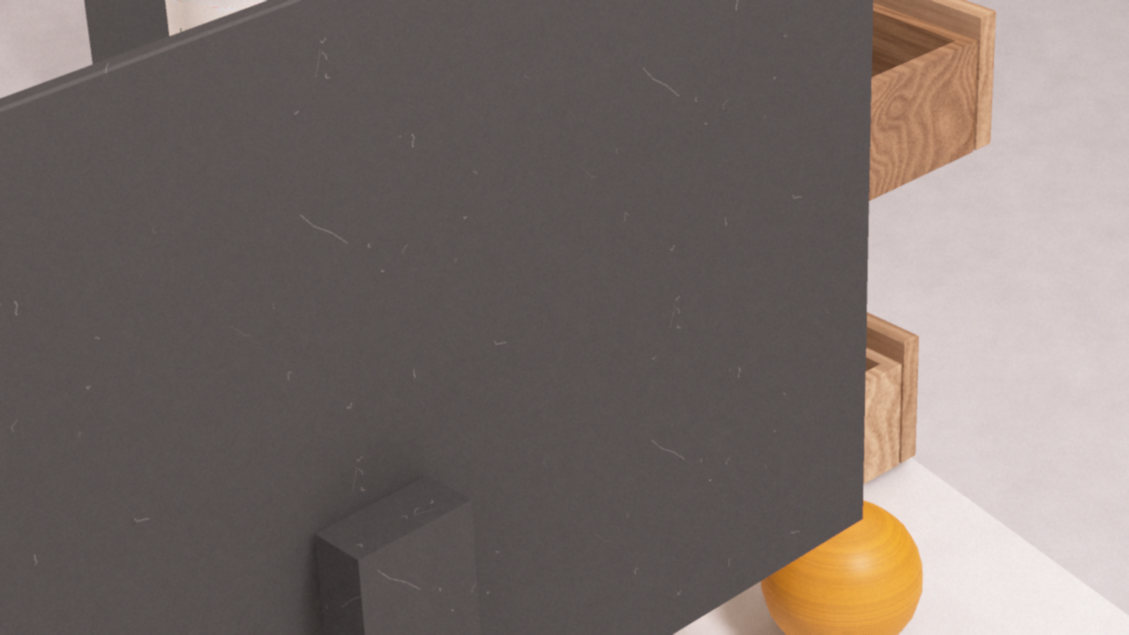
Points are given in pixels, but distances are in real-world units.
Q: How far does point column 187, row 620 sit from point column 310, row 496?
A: roughly 0.064 m
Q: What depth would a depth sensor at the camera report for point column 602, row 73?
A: Looks like 1.028 m.
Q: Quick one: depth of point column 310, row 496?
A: Maybe 0.994 m.
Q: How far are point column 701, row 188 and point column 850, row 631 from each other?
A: 0.345 m or so.
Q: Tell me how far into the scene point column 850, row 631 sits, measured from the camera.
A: Its depth is about 1.353 m.
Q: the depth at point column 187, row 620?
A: The camera is 0.972 m from point column 187, row 620.
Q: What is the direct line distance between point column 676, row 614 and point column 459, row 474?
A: That's roughly 0.170 m.
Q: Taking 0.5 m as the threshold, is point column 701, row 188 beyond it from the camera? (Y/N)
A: Y
